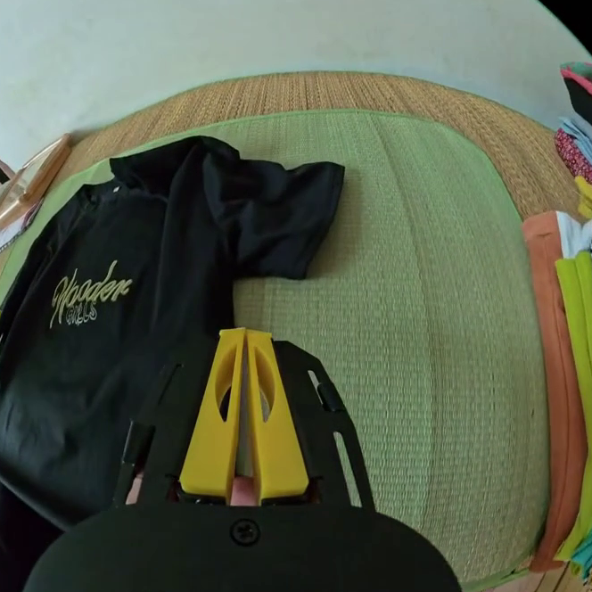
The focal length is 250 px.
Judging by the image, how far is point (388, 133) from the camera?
0.449 m

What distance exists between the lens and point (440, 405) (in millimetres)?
250

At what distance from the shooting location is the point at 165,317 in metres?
0.309

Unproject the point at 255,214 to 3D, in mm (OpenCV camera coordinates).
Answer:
(-57, -124, 368)

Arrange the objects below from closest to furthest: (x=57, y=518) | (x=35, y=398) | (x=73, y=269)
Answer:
(x=57, y=518) → (x=35, y=398) → (x=73, y=269)

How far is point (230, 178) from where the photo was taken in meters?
0.399

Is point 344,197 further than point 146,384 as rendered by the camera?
Yes

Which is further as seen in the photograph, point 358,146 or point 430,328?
point 358,146

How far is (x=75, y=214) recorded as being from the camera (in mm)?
456

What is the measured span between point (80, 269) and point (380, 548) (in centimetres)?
57.2

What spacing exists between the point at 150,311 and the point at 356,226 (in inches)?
12.52

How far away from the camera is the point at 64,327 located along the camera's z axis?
324 mm

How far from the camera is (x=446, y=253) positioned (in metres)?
0.328

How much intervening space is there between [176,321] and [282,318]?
0.140 m

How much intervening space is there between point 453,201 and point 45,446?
79.3 cm

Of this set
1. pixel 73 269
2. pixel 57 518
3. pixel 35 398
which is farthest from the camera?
pixel 73 269

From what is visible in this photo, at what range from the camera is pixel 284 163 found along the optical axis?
42.3 centimetres

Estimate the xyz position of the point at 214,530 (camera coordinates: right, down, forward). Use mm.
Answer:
(-15, 48, 35)

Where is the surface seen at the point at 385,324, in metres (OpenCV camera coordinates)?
(0.108, 0.032, 0.293)

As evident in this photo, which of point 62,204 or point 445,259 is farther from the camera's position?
point 62,204

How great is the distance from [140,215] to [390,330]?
464mm

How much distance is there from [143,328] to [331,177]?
0.364 m

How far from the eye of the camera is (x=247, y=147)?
18.01 inches
